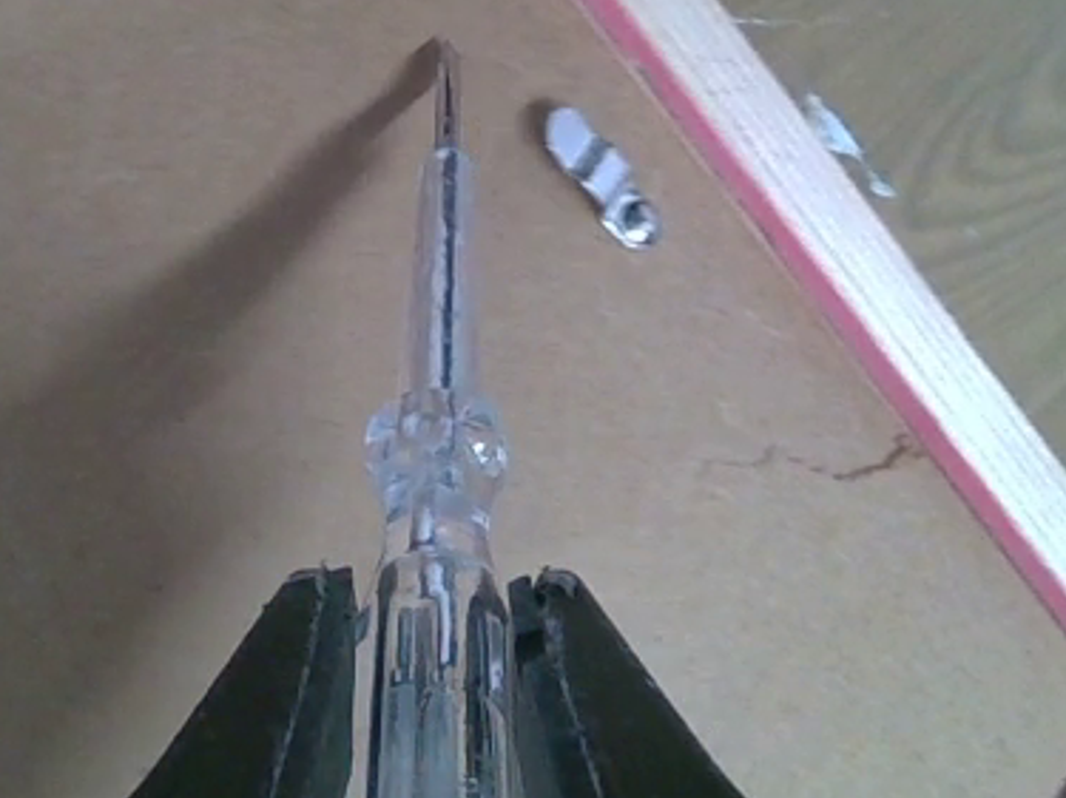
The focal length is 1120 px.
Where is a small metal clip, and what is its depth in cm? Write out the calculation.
Position in the image: (584, 154)
Edge pixels: (554, 112), (653, 243)
Size in pixels = √((653 − 554)² + (243 − 112)²) = 164 px
Real size ≈ 2.5 cm
Distance = focal length × real size / size in pixels = 1120 × 2.5 / 164 = 17.1 cm
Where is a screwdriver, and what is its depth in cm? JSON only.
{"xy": [439, 788], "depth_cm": 6.5}
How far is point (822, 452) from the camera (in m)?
0.176
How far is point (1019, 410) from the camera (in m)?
0.191
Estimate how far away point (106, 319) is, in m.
0.136
